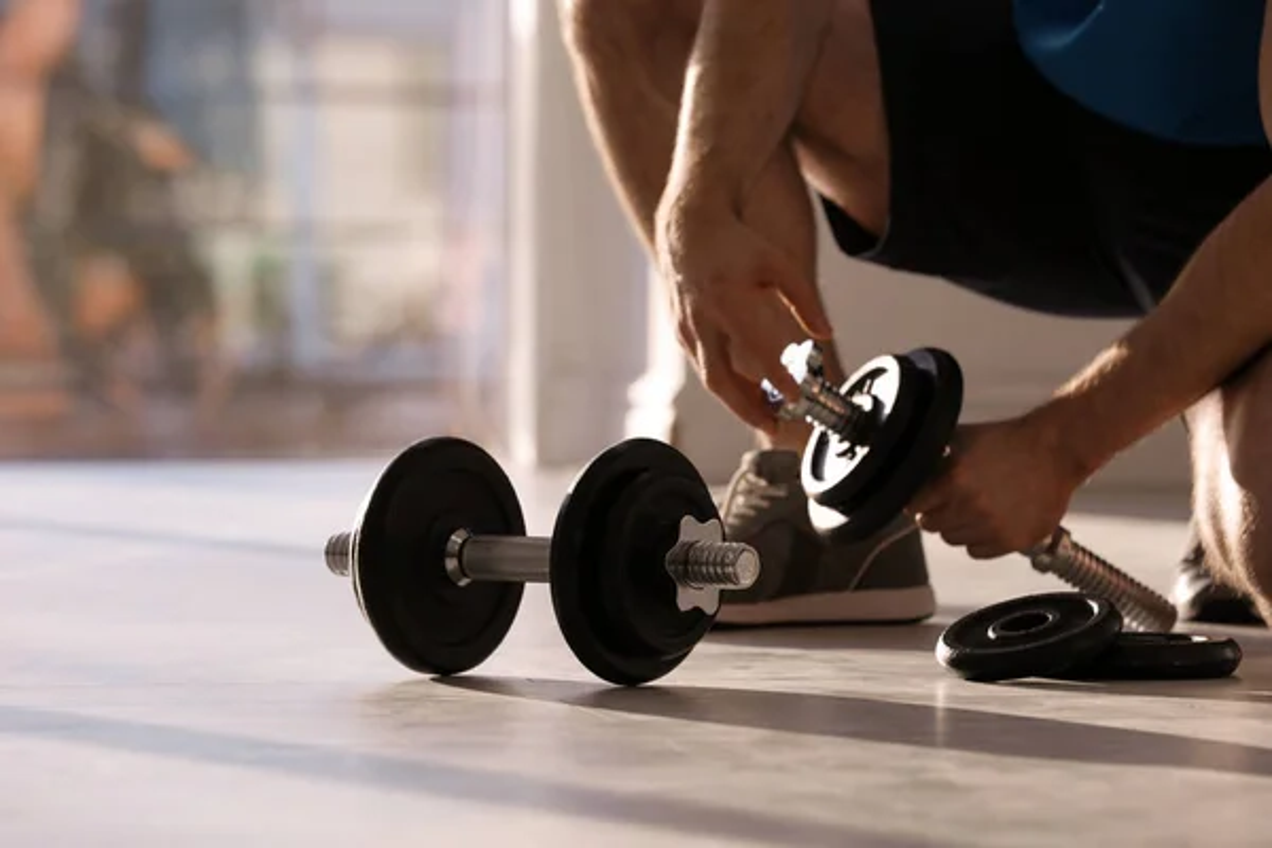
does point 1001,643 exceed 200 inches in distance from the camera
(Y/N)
N

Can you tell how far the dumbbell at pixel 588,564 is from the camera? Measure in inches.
90.3 inches

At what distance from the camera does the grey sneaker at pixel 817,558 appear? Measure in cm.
279.5 centimetres

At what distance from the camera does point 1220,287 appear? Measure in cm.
242.7 centimetres

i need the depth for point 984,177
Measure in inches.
113.5 inches

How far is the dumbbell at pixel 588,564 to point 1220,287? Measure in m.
0.530 metres

